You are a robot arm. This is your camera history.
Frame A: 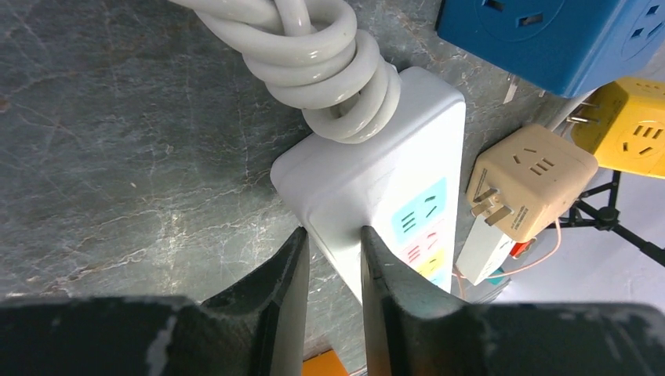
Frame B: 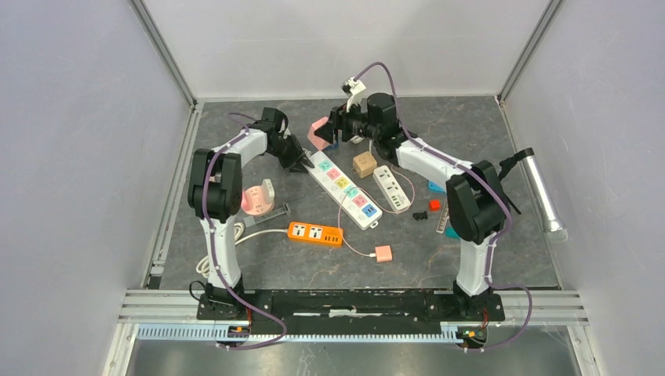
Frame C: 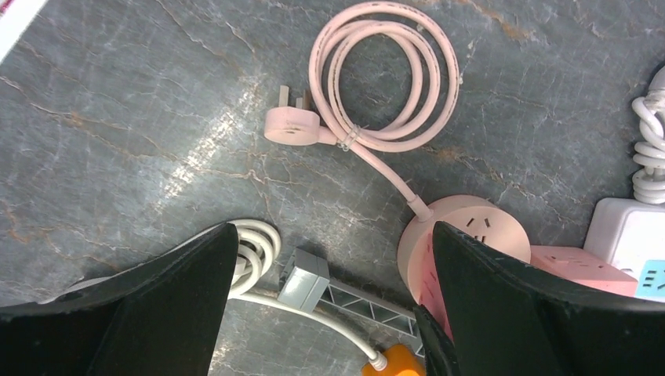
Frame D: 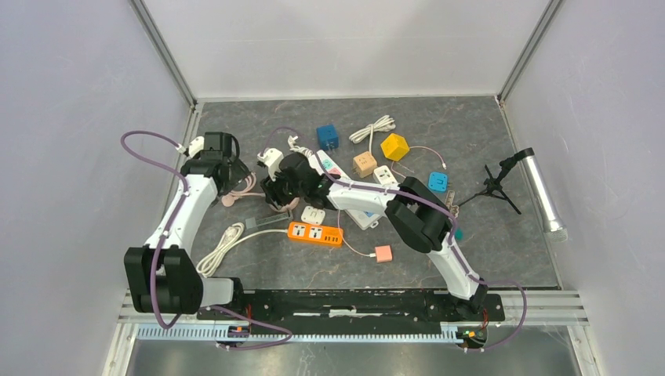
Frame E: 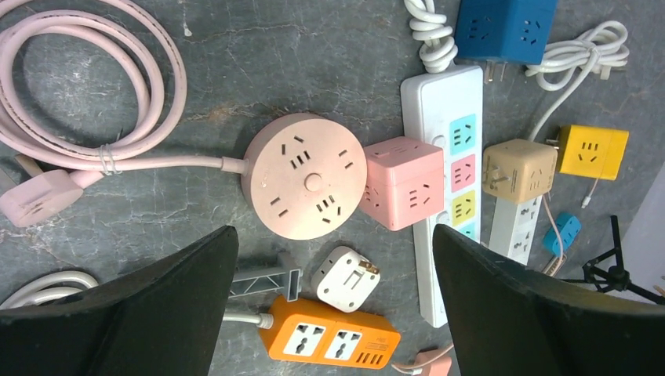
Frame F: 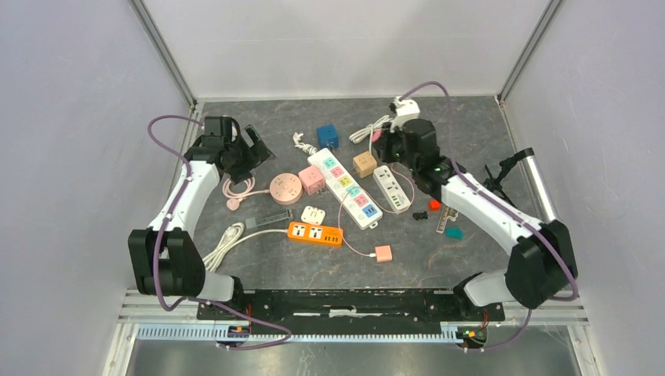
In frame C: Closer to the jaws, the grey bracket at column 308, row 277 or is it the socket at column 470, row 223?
the grey bracket
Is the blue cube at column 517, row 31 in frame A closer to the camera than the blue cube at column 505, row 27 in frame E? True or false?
true
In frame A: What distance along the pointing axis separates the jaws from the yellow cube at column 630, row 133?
around 109 mm
